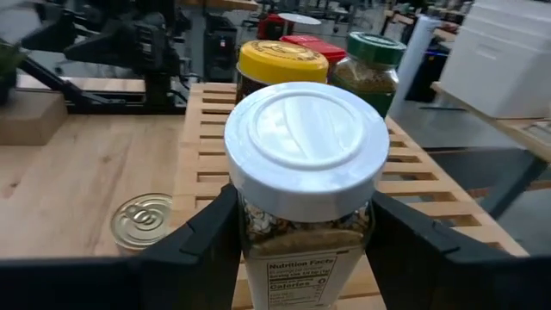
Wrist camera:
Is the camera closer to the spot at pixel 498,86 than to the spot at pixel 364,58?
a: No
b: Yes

a

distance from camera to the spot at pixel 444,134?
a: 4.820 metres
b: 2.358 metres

b

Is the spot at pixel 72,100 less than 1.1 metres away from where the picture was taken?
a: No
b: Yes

b

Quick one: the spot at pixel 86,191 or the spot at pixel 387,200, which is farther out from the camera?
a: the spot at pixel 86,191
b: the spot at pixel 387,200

a

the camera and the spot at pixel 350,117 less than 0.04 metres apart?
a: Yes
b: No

b

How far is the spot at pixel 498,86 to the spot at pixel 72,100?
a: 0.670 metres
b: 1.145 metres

b

